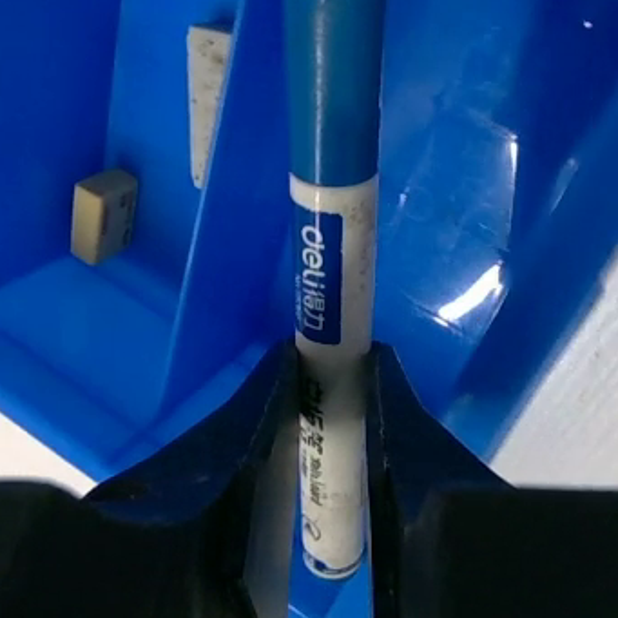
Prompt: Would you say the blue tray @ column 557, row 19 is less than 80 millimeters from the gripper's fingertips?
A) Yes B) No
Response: B

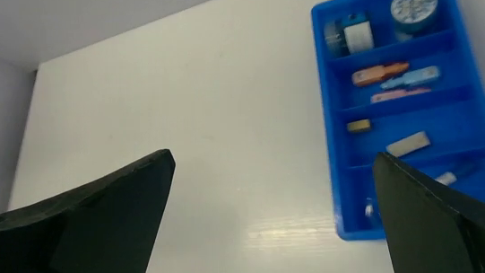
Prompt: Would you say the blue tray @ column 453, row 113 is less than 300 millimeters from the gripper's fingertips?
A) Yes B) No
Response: B

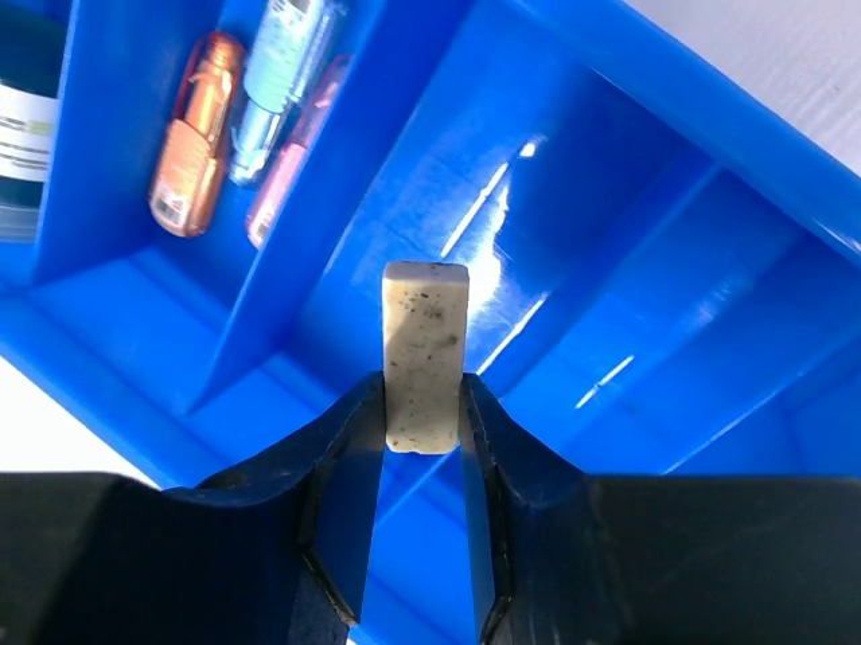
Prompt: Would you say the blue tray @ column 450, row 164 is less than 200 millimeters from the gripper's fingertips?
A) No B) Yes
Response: B

